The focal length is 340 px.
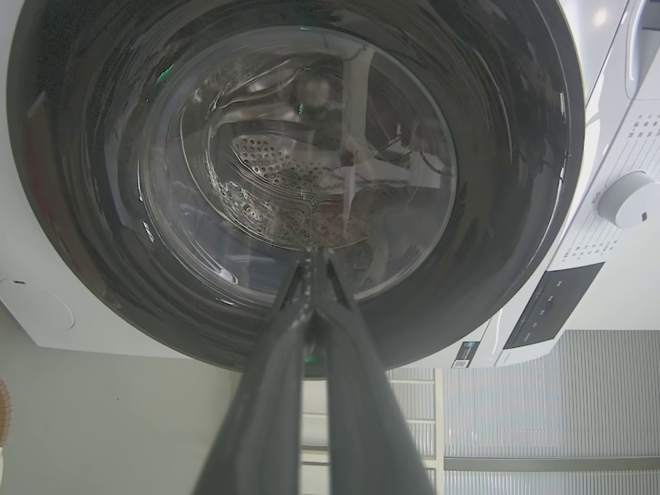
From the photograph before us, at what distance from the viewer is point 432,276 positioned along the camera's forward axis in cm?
37.1

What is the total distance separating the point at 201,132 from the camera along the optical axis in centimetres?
33.4

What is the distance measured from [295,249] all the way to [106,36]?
0.284 meters

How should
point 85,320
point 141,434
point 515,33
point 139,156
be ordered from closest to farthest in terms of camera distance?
point 515,33 → point 139,156 → point 85,320 → point 141,434

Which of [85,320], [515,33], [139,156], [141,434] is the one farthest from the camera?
[141,434]

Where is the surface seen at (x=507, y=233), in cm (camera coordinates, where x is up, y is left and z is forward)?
(1.3, -16.7, 31.9)

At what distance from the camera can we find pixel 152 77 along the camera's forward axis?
270 millimetres

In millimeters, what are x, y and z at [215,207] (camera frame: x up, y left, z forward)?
(47, 136, 396)

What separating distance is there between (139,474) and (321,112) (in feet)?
3.307

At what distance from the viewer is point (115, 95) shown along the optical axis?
270 millimetres

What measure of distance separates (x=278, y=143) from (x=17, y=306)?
476 mm

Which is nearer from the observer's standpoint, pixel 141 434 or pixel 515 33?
pixel 515 33

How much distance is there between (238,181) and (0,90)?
23.7 cm

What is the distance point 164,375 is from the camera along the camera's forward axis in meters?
0.973

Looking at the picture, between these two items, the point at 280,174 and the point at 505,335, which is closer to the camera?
the point at 280,174

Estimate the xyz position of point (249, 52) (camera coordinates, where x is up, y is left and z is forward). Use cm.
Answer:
(16.3, 6.7, 27.2)

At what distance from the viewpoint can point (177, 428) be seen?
1039 mm

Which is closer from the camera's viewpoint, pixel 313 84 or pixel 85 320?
pixel 313 84

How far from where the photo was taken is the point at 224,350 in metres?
0.424

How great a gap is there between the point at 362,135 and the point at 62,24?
0.861 feet

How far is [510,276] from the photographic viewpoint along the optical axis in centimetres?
34.4

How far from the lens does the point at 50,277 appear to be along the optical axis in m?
0.434

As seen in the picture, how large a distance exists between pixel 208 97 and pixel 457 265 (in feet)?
0.974
